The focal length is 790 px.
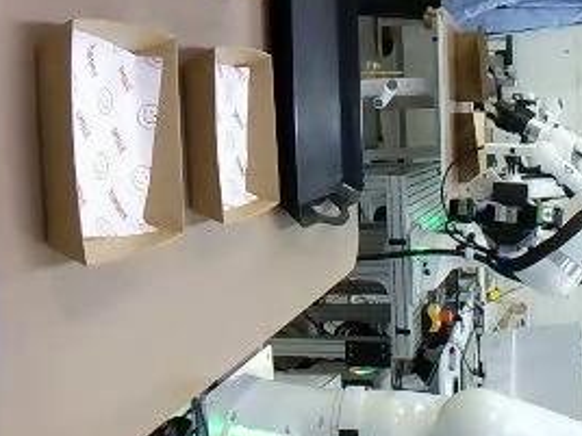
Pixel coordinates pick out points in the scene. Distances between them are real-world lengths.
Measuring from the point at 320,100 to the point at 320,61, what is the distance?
0.048m

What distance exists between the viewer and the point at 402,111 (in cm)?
308.8

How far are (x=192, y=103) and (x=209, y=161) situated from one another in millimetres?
50

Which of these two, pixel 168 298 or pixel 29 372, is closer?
pixel 29 372

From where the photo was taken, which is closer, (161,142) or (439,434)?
(161,142)

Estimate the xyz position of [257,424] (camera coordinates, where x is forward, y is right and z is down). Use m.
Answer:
(1.035, -0.048, 0.277)

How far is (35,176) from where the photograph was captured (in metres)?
0.456

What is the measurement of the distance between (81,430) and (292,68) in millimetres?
465

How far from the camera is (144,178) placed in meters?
0.563

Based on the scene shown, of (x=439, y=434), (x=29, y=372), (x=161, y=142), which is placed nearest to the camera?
(x=29, y=372)

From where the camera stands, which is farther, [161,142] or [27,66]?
[161,142]

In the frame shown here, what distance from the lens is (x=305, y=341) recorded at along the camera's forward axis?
267.8 cm

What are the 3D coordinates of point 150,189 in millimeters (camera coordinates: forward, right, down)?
(568, -102, -21)

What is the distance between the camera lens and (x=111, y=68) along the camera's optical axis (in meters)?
0.528

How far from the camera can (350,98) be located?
1.067 metres

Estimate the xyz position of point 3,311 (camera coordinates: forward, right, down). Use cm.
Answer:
(42.4, -16.3, 5.2)

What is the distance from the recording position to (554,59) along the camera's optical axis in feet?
14.915

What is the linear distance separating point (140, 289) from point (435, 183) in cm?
253.6

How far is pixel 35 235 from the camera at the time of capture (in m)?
0.455

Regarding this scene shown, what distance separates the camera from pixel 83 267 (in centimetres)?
50.4

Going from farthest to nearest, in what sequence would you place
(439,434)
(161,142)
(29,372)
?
(439,434), (161,142), (29,372)

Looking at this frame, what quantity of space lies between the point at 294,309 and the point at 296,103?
9.42 inches

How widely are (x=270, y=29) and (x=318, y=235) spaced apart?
0.305 meters
